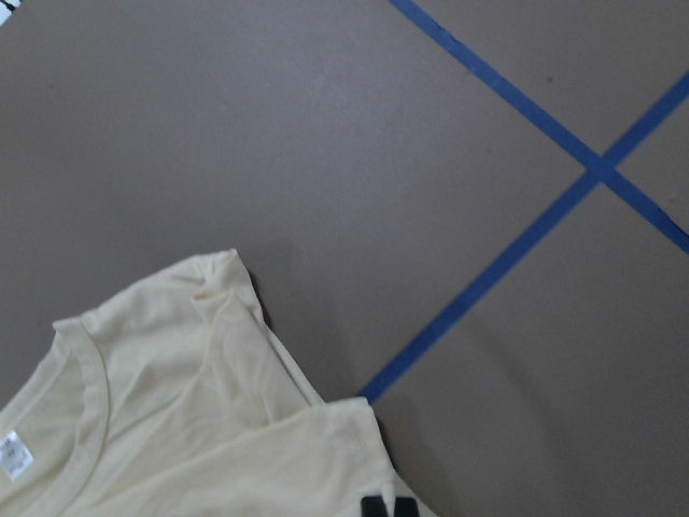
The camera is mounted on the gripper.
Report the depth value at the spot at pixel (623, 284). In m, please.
The spot at pixel (623, 284) sits 0.268 meters from the camera.
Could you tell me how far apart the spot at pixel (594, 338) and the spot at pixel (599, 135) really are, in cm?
Between the spot at pixel (594, 338) and the spot at pixel (599, 135), the distance is 11.5 centimeters.
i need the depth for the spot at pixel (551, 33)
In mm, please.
The depth of the spot at pixel (551, 33) is 298 millimeters.
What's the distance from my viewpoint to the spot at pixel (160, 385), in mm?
Relative to the camera, the spot at pixel (160, 385) sits at a depth of 312 millimeters.
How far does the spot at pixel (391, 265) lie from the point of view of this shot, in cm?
The range from the camera to the spot at pixel (391, 265) is 29.6 centimeters.
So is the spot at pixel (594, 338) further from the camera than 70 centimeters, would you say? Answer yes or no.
no
